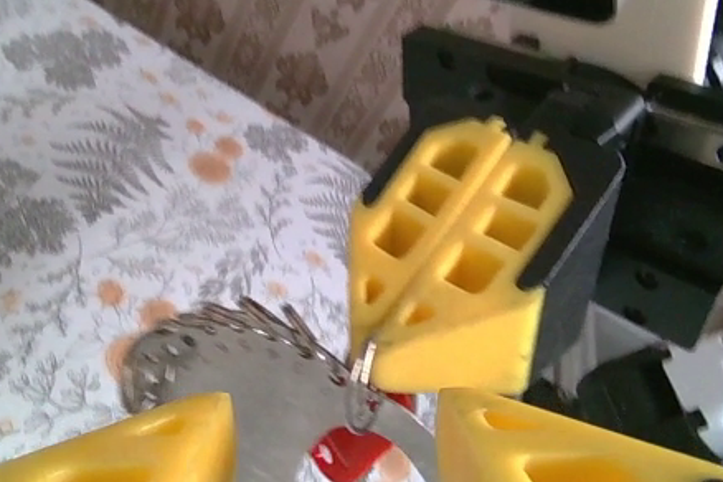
(1) Find: distance between gripper tips and the glossy red key at pixel column 345, row 454. (Unit: cm) Round it. Reply in plain English.
Solution: Straight-line range from the fingertips to the glossy red key at pixel column 345, row 454: 6 cm.
